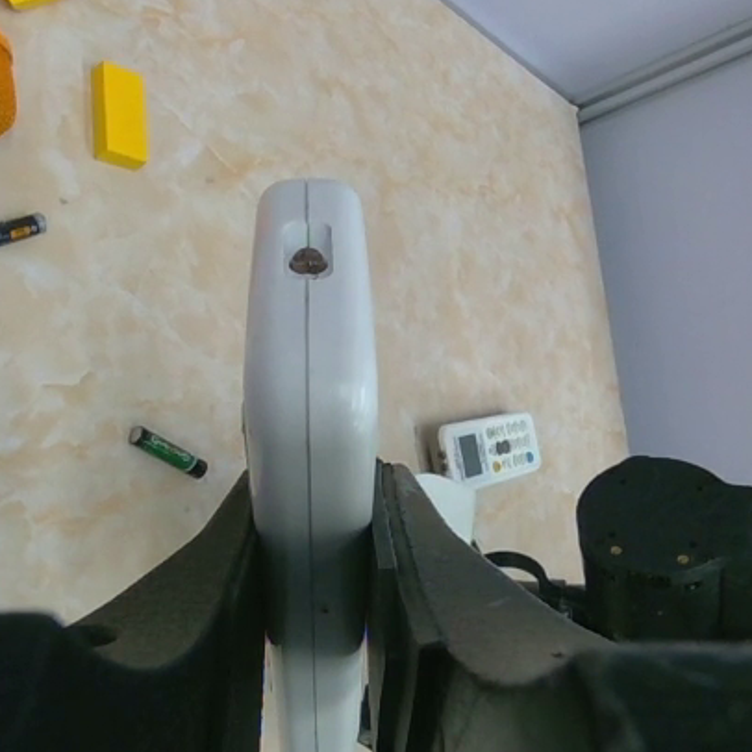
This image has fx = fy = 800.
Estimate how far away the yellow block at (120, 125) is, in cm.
43.3
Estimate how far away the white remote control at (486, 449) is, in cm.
58.4
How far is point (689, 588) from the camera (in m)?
0.28
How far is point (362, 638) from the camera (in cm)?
12.8
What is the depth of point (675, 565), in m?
0.27
